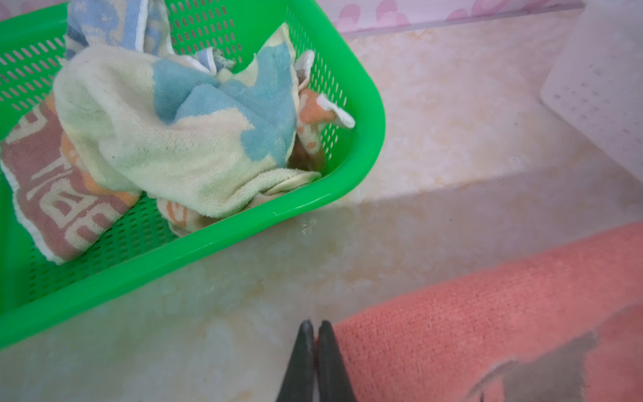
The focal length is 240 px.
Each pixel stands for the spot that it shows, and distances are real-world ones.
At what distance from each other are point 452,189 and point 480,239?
0.05m

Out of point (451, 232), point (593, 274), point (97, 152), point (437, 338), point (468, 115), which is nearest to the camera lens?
point (437, 338)

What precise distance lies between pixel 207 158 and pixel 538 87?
380mm

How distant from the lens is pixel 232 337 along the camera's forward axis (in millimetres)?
199

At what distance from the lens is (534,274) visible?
136 millimetres

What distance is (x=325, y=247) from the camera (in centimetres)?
22.7

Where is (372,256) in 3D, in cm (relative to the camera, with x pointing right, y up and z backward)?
(4.6, -4.8, -22.4)

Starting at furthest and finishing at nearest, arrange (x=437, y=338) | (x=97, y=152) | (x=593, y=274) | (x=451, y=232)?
(x=451, y=232) → (x=97, y=152) → (x=593, y=274) → (x=437, y=338)

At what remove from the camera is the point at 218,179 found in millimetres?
146

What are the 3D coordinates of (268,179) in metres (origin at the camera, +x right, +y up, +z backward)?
(-0.035, 0.013, -0.159)

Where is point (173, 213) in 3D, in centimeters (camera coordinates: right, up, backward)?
(-10.5, -0.8, -16.9)

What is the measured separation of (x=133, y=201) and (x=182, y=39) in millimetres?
169

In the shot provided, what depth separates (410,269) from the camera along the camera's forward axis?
0.721 ft

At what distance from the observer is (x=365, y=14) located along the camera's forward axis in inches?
13.89

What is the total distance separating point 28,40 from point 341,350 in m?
0.35

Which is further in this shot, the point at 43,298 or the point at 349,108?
the point at 349,108

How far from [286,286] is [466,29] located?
1.303ft

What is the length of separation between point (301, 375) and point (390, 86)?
31.0 centimetres

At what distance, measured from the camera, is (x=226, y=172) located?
0.483ft

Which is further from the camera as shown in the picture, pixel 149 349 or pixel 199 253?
pixel 149 349

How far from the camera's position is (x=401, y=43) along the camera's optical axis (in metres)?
0.33

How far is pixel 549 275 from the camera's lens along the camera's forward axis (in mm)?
136

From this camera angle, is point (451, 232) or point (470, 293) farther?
point (451, 232)
